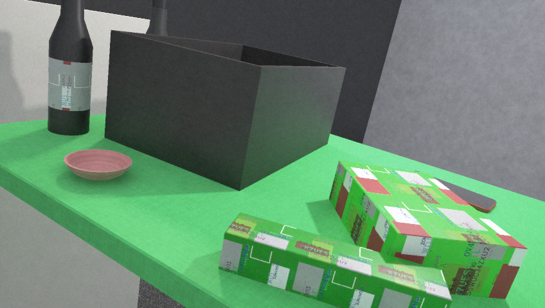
What's the 3D distance the bowl near x=98, y=163 to the surface at x=117, y=126?
[A] 11.2 centimetres
[B] 23.4 centimetres
A

Answer this for the image: the box near x=425, y=227 closer to the camera than the surface at x=379, y=172?
[A] No
[B] Yes
B

So how far away from us is the bowl near x=98, y=163 in this picture?
[A] 32.3 centimetres
[B] 51.2 centimetres
B

How much more distant than the surface at x=358, y=282 is the surface at x=173, y=147?
[A] 43.6 centimetres
[B] 24.0 centimetres
B

distance from camera to the surface at x=446, y=199?
[A] 47.1 centimetres
[B] 97.8 centimetres
A

What's the depth of the surface at x=117, y=126 in this frame?
[A] 60.7 centimetres
[B] 133.6 centimetres
[C] 293.8 centimetres
A

Need to know if the surface at x=225, y=126 is further from the camera than the surface at x=446, y=222.
[A] No
[B] Yes
B

